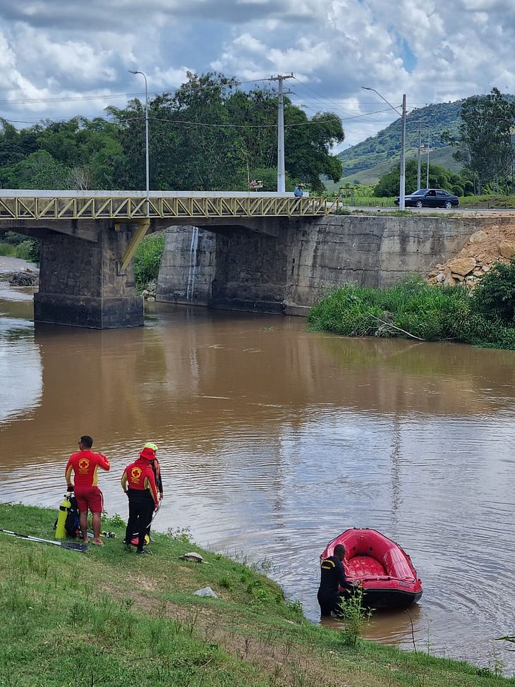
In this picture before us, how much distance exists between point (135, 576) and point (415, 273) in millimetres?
33246

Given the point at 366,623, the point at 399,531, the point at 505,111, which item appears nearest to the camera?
the point at 366,623

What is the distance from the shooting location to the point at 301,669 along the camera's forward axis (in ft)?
28.6

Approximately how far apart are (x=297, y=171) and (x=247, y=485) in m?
57.0

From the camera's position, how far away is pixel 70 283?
41.8m

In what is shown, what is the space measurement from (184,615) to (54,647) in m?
1.98

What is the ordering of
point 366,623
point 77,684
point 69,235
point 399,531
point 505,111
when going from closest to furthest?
point 77,684 < point 366,623 < point 399,531 < point 69,235 < point 505,111

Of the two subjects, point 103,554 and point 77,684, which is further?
point 103,554

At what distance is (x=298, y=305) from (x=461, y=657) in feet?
119

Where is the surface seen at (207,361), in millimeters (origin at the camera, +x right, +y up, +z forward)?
(-1768, -640, 34000)

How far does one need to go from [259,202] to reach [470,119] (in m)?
37.9

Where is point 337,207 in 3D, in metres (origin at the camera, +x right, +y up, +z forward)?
(4.06, 6.88, 48.47)

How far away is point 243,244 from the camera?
50.0m

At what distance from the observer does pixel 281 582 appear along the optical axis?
13.6 meters

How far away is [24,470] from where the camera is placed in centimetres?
1964

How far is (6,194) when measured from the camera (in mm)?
35656

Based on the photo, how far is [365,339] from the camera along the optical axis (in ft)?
127

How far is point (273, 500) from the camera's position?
17.4 meters

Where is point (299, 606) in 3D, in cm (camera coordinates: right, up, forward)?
(54, -337, 1226)

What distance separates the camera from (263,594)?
11969mm

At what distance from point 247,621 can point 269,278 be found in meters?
39.0

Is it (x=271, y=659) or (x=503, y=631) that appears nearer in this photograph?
(x=271, y=659)

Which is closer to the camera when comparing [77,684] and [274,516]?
[77,684]
